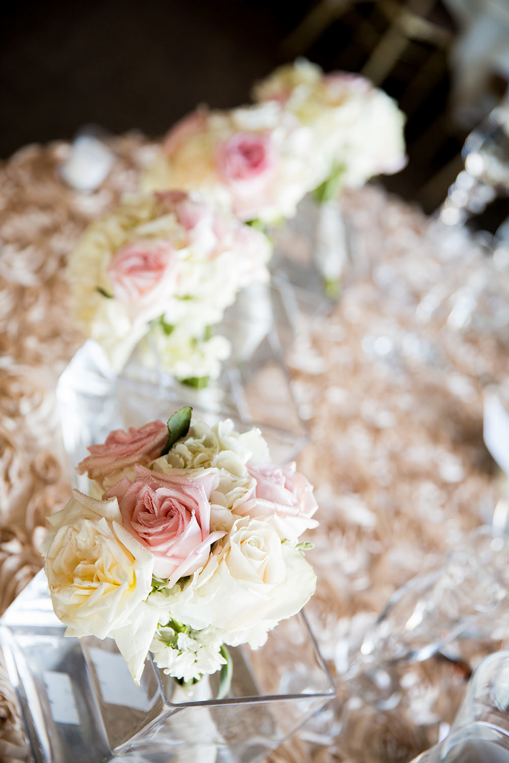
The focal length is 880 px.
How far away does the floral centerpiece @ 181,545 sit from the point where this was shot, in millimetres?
559 mm
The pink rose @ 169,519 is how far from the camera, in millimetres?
563 mm
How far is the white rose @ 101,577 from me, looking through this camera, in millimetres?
547 mm
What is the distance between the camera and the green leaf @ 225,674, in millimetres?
688 mm
